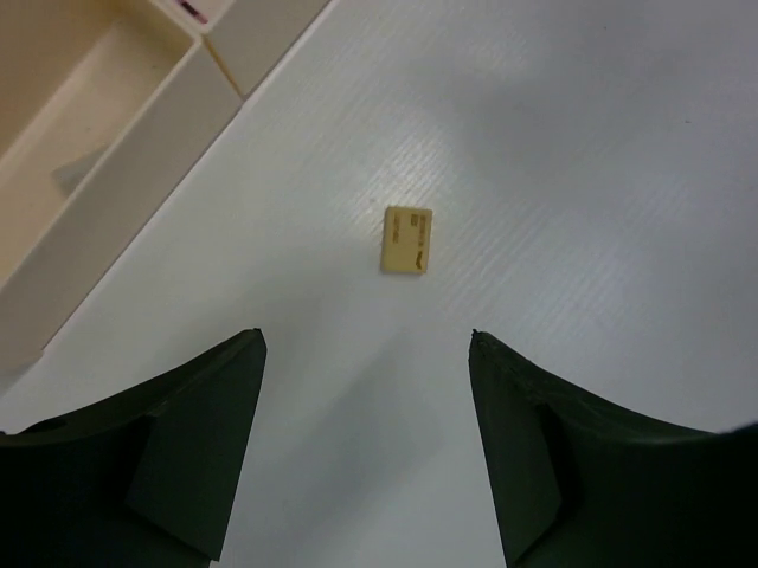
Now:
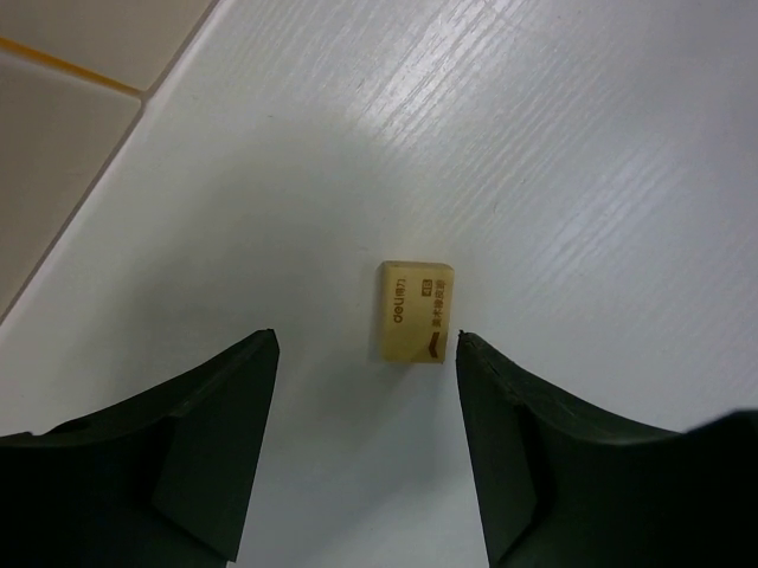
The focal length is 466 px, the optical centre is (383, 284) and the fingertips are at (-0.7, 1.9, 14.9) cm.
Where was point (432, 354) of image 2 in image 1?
[418, 266]
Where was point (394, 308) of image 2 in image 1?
[393, 233]
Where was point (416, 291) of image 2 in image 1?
[407, 222]
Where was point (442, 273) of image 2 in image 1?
[424, 212]
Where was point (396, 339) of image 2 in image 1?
[393, 255]
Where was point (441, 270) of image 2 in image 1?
[423, 211]
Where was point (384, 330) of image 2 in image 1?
[385, 250]
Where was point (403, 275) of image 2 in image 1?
[398, 211]
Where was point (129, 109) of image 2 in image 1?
[235, 104]
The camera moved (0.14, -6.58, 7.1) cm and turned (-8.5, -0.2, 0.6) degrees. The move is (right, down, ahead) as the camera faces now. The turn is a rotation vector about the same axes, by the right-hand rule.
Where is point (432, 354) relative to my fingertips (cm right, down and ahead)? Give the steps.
In image 1: (418, 266)
Lens distortion: small
Corrected for the turn = (418, 266) rotated by (8.5, 0.2, -0.6) degrees = (420, 195)
Parallax in y = 195 − 354 = -159 px
Pixels from centre = 195 − 284 = -89 px
Depth = (focal length × move down − pixels from centre × move ahead) / parallax = (466 × (-6.58) − (-89) × 7.1) / (-159) = (-3066.28 − (-631.9)) / (-159) = -2434.38 / (-159) = 15.3 cm
Right of the camera = (x − centre x) × depth / focal length = (432 − 383) × 15.3 / 466 = 1.6 cm
Down from the camera = (y − centre y) × depth / focal length = (354 − 284) × 15.3 / 466 = 2.3 cm
From the fingertips = (right, down, depth) − fingertips = (1.6, 2.3, 15.3) − (-0.7, 1.9, 14.9) = (2.3, 0.4, 0.4) cm
Would the fingertips close on that exact spot? maybe
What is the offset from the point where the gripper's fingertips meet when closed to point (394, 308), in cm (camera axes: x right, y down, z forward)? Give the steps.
In image 1: (393, 233)
Lens distortion: small
Corrected for the turn = (393, 233) rotated by (8.5, 0.2, -0.6) degrees = (394, 161)
Parallax in y = 161 − 308 = -147 px
Pixels from centre = 161 − 284 = -123 px
Depth = (focal length × move down − pixels from centre × move ahead) / parallax = (466 × (-6.58) − (-123) × 7.1) / (-147) = (-3066.28 − (-873.3)) / (-147) = -2192.98 / (-147) = 14.9 cm
Right of the camera = (x − centre x) × depth / focal length = (394 − 383) × 14.9 / 466 = 0.4 cm
Down from the camera = (y − centre y) × depth / focal length = (308 − 284) × 14.9 / 466 = 0.8 cm
From the fingertips = (right, down, depth) − fingertips = (0.4, 0.8, 14.9) − (-0.7, 1.9, 14.9) = (1.1, -1.1, 0.0) cm
Would the fingertips close on that exact spot? maybe
